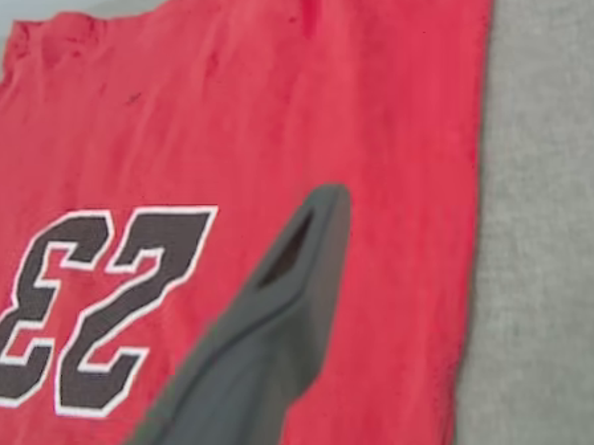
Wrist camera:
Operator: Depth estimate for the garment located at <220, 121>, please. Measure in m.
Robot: Approximately 0.305 m.
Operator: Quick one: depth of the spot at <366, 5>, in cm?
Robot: Approximately 28.1 cm.
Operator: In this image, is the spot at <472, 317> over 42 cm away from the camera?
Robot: No.
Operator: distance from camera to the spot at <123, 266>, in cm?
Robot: Approximately 28.4 cm.
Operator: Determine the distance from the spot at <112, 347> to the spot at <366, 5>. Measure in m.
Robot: Approximately 0.170 m.
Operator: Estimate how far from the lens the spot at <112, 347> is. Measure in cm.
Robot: Approximately 26.4 cm.
